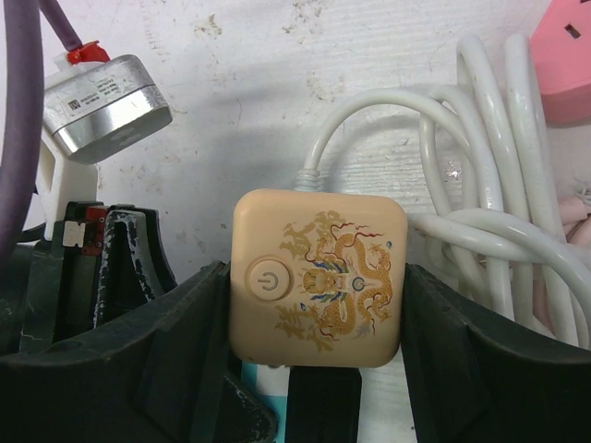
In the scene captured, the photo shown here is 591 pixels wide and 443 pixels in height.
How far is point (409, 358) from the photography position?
0.412 ft

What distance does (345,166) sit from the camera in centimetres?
21.9

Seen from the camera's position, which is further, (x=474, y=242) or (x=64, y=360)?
(x=474, y=242)

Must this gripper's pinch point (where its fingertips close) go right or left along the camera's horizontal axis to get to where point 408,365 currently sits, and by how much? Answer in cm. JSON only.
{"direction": "right", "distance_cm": 2.9}

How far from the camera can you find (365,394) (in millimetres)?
213

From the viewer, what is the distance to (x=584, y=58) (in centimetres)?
14.3

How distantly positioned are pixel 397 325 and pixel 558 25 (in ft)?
0.443

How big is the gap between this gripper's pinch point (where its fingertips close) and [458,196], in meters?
0.091

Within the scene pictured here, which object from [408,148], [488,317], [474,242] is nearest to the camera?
[488,317]

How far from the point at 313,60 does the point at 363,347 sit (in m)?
0.169

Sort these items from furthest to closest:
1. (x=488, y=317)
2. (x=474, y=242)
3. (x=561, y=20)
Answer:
(x=561, y=20) → (x=474, y=242) → (x=488, y=317)

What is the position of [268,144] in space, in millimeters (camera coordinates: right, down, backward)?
(-16, -46, -240)

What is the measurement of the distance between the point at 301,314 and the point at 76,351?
0.217 ft

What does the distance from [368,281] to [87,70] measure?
131mm

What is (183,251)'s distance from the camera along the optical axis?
26.5 cm

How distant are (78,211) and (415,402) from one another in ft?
0.449

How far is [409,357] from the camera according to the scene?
126 millimetres

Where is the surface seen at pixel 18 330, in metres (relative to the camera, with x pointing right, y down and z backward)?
(-0.102, 0.040, -0.154)

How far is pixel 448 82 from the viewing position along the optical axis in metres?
0.197

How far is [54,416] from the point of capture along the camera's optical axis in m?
0.056

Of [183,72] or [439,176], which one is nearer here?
[439,176]

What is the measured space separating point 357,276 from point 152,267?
9.0 centimetres

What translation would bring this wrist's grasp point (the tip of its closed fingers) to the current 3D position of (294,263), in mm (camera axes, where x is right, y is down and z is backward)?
(-8, -5, 25)

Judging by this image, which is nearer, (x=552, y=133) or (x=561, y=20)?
(x=561, y=20)

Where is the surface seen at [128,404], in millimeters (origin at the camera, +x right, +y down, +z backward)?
(-28, 31, -69)

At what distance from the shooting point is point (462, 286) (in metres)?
0.152

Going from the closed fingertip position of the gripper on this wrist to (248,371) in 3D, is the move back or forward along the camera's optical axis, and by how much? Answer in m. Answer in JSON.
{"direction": "forward", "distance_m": 0.049}
